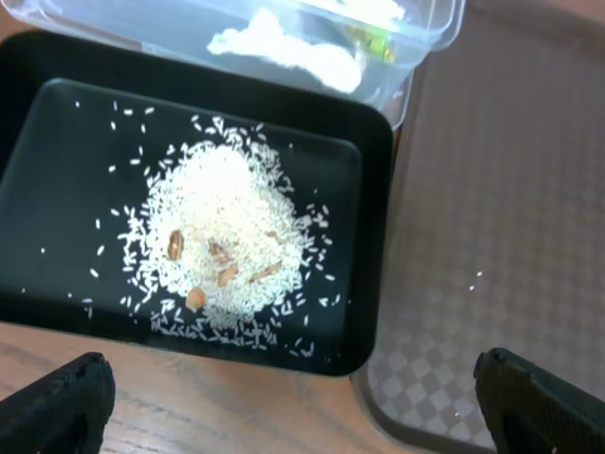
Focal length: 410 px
> is the spot at x=227, y=68 nearer to camera compared to the tray at x=11, y=201
Return JSON.
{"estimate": false}
> Camera-to-spot at x=415, y=54 range? Give it in meters. Return JSON.
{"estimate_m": 0.254}
> what is distance between the tray at x=11, y=201 and the spot at x=227, y=68
Give it in meters. Return JSON.
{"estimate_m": 0.185}
> From where the camera is, is the spot at x=54, y=317 the more distant one compared to the spot at x=580, y=110? Return JSON.
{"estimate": false}
